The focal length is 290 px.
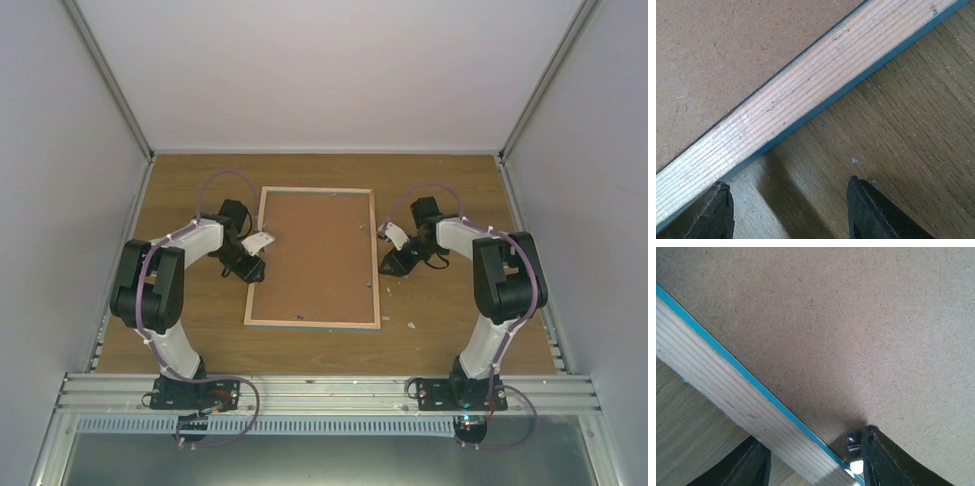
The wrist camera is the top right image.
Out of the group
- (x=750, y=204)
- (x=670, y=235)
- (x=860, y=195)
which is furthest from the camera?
(x=750, y=204)

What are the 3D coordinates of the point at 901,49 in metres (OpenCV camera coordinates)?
(0.027, -0.022, 0.092)

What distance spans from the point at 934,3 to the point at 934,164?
0.050m

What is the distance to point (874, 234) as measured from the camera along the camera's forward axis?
7.7cm

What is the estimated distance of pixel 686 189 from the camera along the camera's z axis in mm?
110

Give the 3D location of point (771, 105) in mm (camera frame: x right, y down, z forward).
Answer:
(-16, -5, 101)

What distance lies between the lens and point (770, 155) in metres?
0.107

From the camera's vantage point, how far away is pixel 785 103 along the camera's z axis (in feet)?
0.327

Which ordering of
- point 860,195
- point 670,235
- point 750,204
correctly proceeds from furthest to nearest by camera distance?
1. point 750,204
2. point 860,195
3. point 670,235

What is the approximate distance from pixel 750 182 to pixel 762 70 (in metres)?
0.043

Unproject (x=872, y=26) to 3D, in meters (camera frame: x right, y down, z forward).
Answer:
(0.018, -0.030, 0.093)

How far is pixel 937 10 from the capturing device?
8.8 cm

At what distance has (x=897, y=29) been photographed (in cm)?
9.1

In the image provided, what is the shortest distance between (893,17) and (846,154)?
0.048 m

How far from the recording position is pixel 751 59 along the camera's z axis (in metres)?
0.103

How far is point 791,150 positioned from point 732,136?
0.023 meters

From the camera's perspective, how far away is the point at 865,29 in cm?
9.3

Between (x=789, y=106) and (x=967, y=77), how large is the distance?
57 mm

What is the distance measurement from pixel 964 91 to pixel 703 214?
0.083m

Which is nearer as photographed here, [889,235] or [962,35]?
[889,235]

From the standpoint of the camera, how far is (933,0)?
88 millimetres

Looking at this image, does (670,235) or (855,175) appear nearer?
(670,235)

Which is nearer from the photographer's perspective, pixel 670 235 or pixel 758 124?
pixel 670 235
